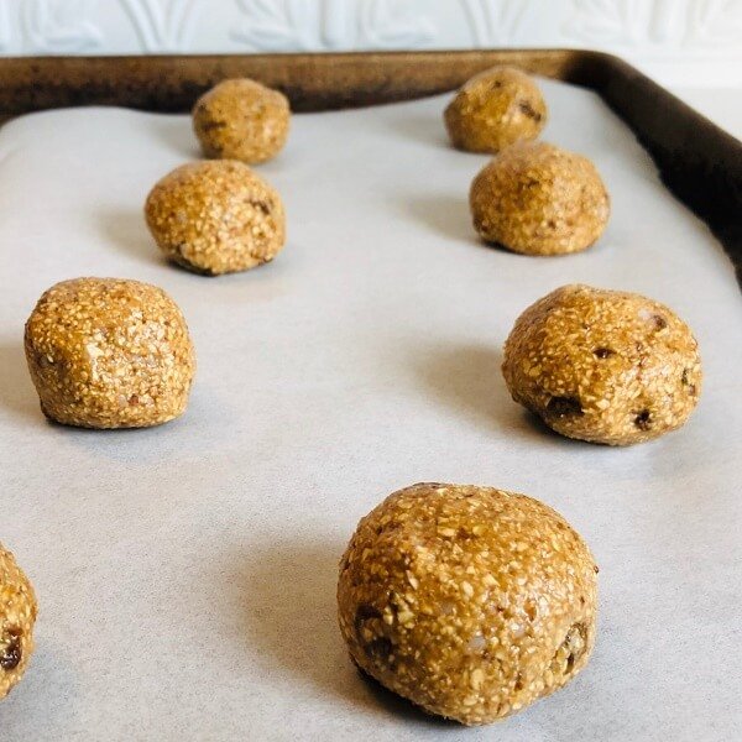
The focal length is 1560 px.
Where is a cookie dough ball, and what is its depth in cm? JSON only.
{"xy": [466, 600], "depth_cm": 24.4}
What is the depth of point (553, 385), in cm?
31.7
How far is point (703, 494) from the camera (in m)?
0.30
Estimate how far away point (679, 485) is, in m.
0.31
